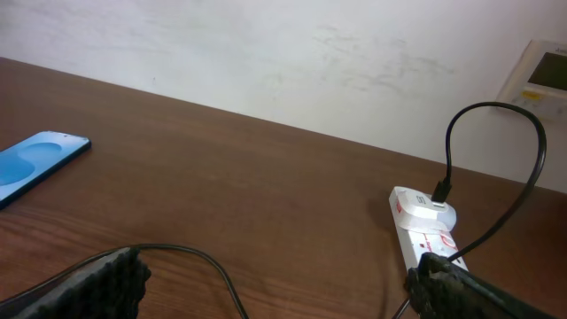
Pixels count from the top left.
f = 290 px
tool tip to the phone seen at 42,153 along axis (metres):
0.26
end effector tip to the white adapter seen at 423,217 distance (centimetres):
31
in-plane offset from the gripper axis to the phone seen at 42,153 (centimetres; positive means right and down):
(-31, 8)
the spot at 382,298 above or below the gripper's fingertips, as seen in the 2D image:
below
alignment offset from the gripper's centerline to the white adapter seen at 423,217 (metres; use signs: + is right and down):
(0.17, 0.14)
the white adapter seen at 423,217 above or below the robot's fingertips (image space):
above
